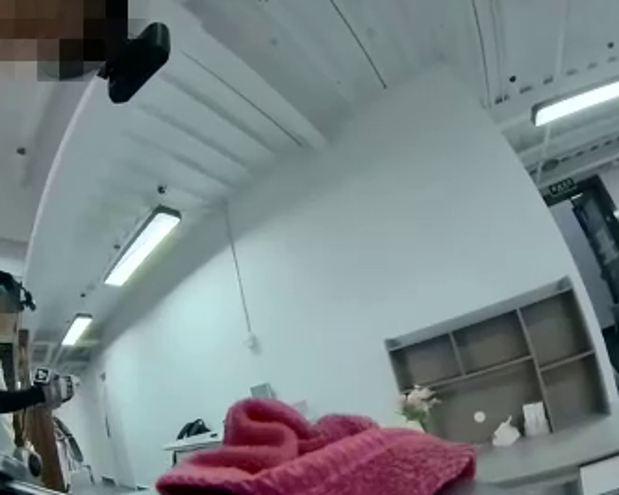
Relative to the camera, pixel (x=136, y=221) sits at a depth of 2.33 m.
The shelf at pixel (x=512, y=364) has a depth from the camera of 1.01 m.
The range from the camera to pixel (x=549, y=249) is 1.07 m.
The distance between the camera and pixel (x=521, y=403) comes out to 0.93 m.
Going straight from pixel (x=549, y=249) to the shelf at pixel (x=512, y=364) covers 0.57 m.
Of pixel (x=139, y=475) and pixel (x=542, y=271), the camera is closer to pixel (x=542, y=271).
Relative to the camera, pixel (x=354, y=175) sits at a depth of 1.81 m.
